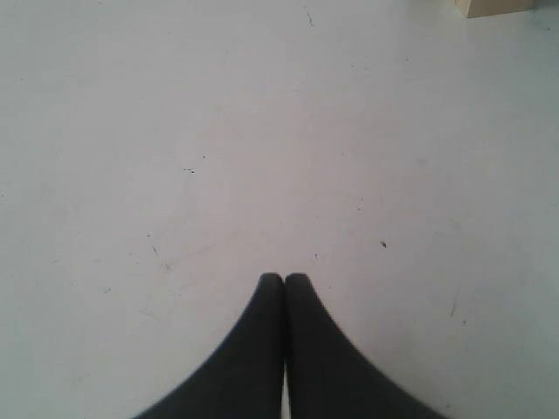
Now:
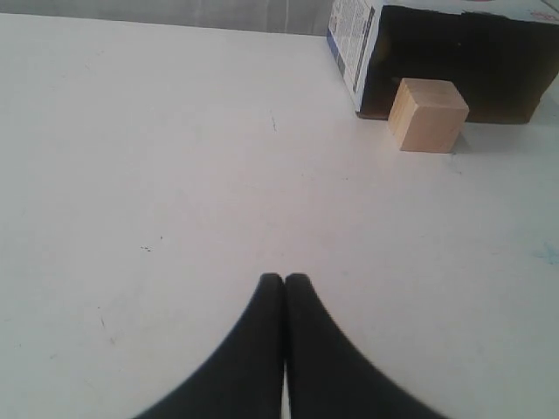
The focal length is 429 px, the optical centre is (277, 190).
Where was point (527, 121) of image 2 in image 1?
out of view
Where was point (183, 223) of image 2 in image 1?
[225, 138]
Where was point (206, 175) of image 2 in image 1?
[242, 86]
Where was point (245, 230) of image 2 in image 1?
[295, 134]
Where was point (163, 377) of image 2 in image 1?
[228, 297]
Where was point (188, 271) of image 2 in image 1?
[237, 186]
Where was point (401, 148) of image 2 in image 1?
[467, 15]
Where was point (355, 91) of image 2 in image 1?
out of view
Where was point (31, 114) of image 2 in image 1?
[50, 60]
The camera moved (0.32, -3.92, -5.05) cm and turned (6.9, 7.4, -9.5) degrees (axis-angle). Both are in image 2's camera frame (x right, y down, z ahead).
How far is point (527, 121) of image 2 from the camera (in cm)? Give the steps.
In image 1: out of view, so can't triangulate
Depth by eye ≈ 58.4 cm
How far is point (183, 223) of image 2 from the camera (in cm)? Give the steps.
In image 1: (225, 138)
Lens distortion: small
With the camera's turn undone = (225, 138) rotated by (-6.9, -7.4, 9.5) degrees = (174, 177)
Parallax in y = 177 - 223 = -46 px
Pixels from centre = 177 - 190 = -13 px
Depth = (focal length × move down - pixels from centre × move ahead) / parallax = (429 × (-3.92) - (-13) × (-5.05)) / (-46) = (-1681.68 - 65.65) / (-46) = -1747.33 / (-46) = 38.0 cm
